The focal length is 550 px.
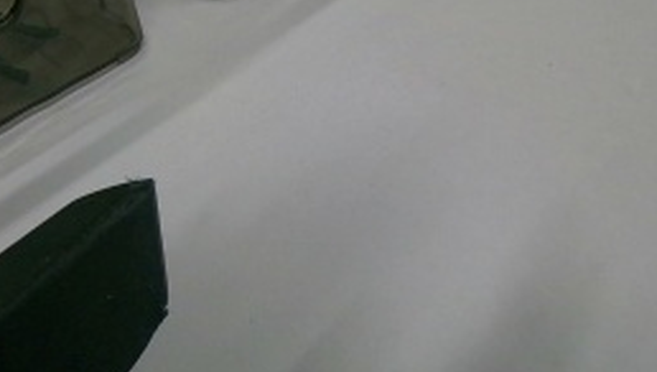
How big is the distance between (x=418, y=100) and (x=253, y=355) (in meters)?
0.100

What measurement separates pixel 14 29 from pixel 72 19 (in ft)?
0.056

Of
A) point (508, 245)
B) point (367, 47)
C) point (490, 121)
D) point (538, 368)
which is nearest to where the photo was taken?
point (538, 368)

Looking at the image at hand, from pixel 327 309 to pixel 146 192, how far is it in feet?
0.233

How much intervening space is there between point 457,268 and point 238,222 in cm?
6.2

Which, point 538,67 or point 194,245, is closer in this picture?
point 194,245

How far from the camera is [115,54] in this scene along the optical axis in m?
0.191

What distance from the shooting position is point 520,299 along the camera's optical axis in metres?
0.145

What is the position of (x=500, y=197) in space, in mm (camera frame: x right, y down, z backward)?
(52, 4, -164)

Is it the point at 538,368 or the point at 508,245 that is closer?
the point at 538,368

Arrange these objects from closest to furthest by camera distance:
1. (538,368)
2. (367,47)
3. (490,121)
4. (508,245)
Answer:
(538,368) < (508,245) < (490,121) < (367,47)

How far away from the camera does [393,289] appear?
146 mm

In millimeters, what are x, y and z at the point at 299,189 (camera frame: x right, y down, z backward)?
(-8, 1, -165)

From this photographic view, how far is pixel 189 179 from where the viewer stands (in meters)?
0.166

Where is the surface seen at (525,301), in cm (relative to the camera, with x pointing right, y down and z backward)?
(5.3, 3.1, -14.4)

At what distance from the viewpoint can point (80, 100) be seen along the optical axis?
0.603ft

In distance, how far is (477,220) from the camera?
15.9 centimetres

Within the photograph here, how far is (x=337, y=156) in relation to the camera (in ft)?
0.565

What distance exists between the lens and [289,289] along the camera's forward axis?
14.6 cm

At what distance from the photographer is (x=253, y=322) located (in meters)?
0.140

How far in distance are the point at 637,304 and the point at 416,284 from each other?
0.061m

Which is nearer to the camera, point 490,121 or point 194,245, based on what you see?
point 194,245
